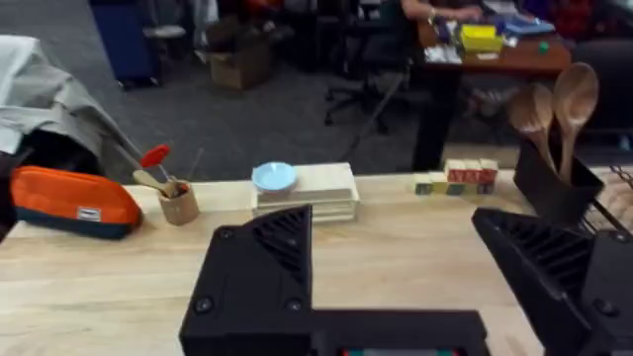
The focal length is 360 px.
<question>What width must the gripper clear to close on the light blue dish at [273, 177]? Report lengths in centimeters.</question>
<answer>about 7.8 centimeters</answer>
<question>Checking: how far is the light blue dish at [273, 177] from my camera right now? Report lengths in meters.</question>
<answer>about 0.644 meters</answer>
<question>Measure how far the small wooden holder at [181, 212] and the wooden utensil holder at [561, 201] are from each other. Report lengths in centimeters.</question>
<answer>about 61.5 centimeters</answer>
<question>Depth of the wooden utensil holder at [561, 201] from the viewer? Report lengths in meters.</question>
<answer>about 0.550 meters</answer>
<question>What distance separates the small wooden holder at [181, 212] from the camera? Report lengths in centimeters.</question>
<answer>about 63.0 centimeters</answer>
